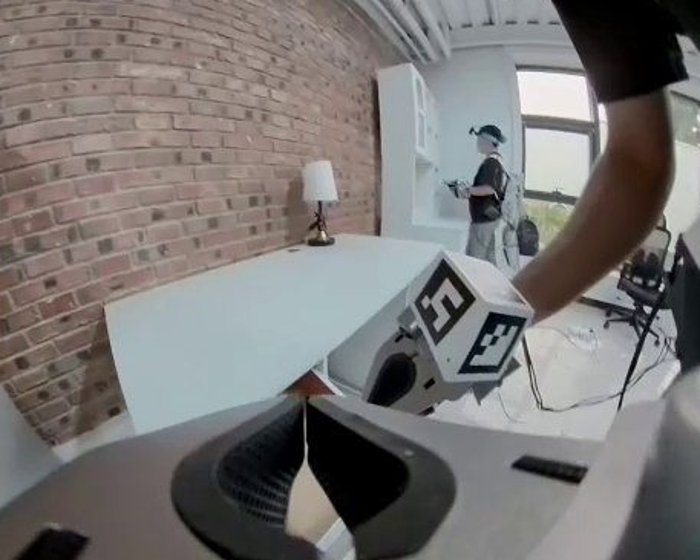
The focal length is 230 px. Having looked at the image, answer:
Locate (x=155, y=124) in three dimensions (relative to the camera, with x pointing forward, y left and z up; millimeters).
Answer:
(463, 556, 483)

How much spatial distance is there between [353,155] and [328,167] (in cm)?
55.0

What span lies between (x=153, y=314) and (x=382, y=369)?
524mm

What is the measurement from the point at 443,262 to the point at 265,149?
3.108 ft

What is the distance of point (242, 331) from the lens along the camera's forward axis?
15.64 inches

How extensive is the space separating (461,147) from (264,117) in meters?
2.418

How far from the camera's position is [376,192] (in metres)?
1.783

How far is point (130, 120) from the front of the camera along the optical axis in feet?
1.300

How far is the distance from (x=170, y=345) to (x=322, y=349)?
0.916ft

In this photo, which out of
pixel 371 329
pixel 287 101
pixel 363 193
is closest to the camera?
pixel 287 101

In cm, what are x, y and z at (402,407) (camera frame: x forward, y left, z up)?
(21.1, -5.4, -12.4)

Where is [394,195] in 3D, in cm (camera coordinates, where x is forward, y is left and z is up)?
(168.1, -33.9, 62.6)

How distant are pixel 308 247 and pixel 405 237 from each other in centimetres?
93.7

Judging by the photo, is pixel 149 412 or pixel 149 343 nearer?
pixel 149 412

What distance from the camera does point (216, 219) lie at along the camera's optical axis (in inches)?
28.62

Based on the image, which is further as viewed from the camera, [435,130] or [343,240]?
[435,130]

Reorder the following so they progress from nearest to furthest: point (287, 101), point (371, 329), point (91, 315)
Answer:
point (91, 315) < point (287, 101) < point (371, 329)

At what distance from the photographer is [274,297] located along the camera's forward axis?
545 mm

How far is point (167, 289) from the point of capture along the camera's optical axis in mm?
559

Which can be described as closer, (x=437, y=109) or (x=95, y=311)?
(x=95, y=311)

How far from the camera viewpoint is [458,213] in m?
2.520

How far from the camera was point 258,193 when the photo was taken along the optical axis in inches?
34.03

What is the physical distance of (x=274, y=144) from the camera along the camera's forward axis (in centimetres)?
88.2
